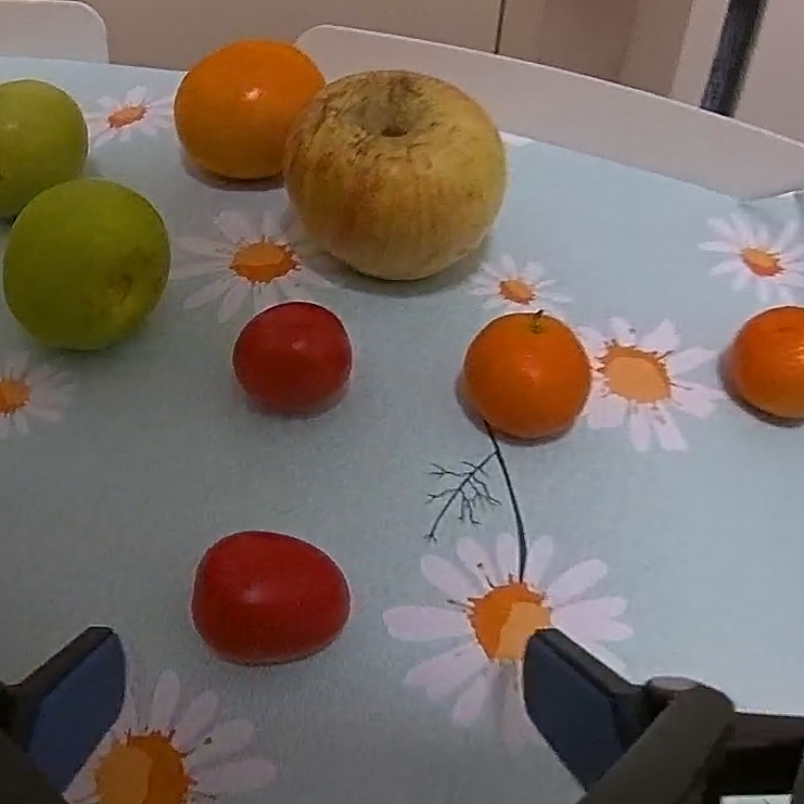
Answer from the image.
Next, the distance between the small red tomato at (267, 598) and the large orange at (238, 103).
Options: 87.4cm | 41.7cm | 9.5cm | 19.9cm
19.9cm
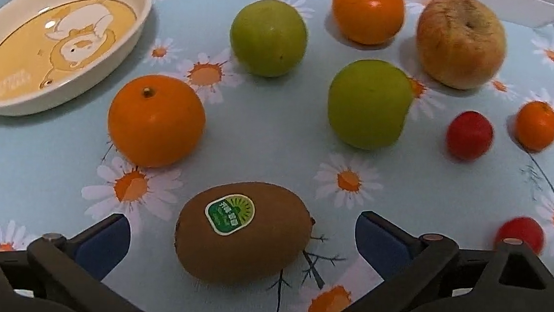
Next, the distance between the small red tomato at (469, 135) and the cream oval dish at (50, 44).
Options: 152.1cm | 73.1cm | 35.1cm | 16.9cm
35.1cm
